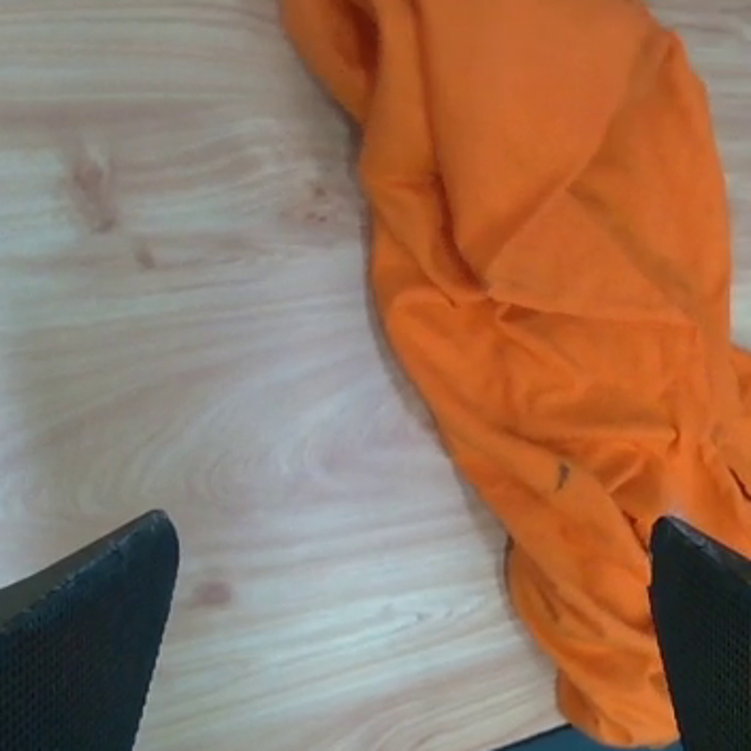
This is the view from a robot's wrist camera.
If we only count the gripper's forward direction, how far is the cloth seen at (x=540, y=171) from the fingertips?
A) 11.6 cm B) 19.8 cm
B)
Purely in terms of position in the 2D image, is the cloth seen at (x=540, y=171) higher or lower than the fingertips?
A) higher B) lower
A)
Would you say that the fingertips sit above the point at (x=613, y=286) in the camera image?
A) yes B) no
B)
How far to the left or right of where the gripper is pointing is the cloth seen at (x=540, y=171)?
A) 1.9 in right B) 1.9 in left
A)
